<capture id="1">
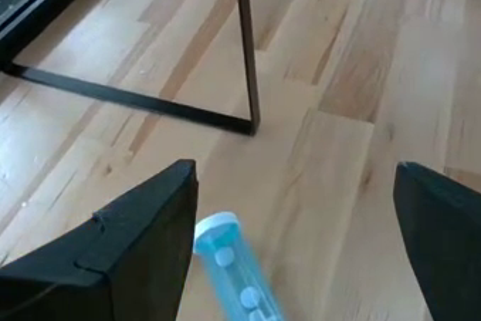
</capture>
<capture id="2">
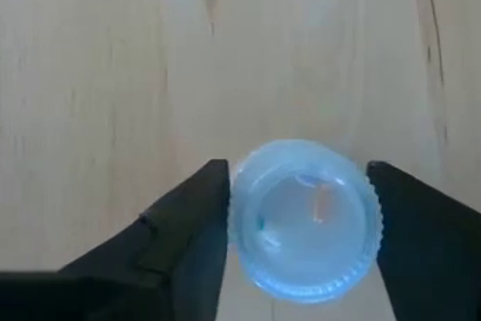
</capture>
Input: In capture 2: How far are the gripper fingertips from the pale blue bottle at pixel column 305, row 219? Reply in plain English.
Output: Distance from the claw tips to the pale blue bottle at pixel column 305, row 219 is estimated at 1.6 cm.
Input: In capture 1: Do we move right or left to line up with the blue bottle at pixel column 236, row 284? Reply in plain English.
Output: The lateral correction needed for the blue bottle at pixel column 236, row 284 is to the left.
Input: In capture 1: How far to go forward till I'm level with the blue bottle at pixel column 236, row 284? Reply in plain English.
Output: Projected onto the approach axis, the distance from the fingertips to the blue bottle at pixel column 236, row 284 comes to 7.3 cm.
